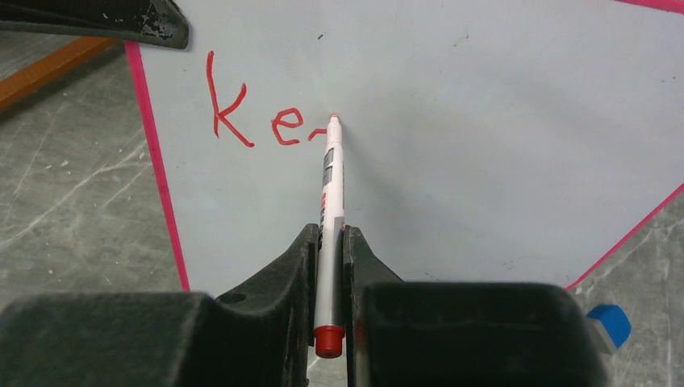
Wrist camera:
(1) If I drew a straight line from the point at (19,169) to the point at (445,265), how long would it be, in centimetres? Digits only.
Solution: 41.3
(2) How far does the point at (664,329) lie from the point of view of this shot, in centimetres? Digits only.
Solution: 46.8
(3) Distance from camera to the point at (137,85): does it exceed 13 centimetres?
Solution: yes
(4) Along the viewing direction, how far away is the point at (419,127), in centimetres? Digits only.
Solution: 21.8
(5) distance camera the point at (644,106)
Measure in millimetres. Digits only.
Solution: 231
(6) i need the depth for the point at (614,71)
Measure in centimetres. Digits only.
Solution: 20.8
